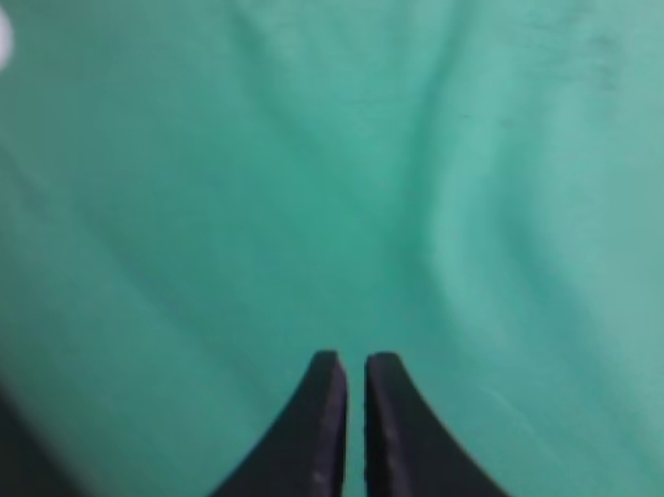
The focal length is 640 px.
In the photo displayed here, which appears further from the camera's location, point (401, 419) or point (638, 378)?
point (638, 378)

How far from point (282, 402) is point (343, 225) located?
0.08m

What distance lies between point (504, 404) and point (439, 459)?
19.8 cm

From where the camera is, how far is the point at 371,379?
0.10m

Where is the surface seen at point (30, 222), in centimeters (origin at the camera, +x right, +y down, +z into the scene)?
(-13.0, -1.1, 28.4)

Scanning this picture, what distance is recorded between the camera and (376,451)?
0.09 metres

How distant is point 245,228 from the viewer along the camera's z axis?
0.923ft

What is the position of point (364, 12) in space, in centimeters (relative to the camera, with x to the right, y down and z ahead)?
(1.5, -11.1, 29.7)

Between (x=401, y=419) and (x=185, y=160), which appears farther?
(x=185, y=160)

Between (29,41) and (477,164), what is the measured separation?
0.699ft

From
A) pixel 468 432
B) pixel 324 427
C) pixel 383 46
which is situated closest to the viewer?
pixel 324 427

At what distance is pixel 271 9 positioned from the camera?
0.30 m

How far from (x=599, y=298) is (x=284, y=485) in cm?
23.0

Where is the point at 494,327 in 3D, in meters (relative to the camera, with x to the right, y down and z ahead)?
(0.068, 0.033, 0.271)

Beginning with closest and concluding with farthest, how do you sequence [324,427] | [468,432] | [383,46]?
[324,427]
[468,432]
[383,46]

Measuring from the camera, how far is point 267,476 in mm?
78

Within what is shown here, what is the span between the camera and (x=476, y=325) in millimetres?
272

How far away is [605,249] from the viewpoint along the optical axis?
0.907 feet

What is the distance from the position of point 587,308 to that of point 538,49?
0.12 m

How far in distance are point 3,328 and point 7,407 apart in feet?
0.10

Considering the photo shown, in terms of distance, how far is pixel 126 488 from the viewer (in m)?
0.27

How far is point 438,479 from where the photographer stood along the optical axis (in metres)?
0.08

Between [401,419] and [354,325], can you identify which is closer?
[401,419]
